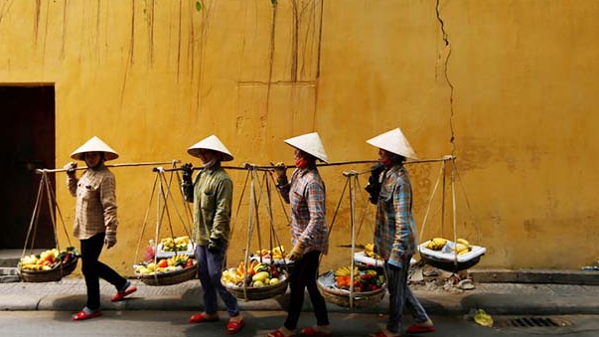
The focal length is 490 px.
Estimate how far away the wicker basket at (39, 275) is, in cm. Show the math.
Opposite edges: (20, 277), (63, 275)
Physical size ≈ 40.6 cm
Size in the image = √((63 - 20)² + (277 - 275)²) = 43 px
Distance from the camera = focal length · physical size / size in the image = 490 · 40.6 / 43 = 462.7 cm
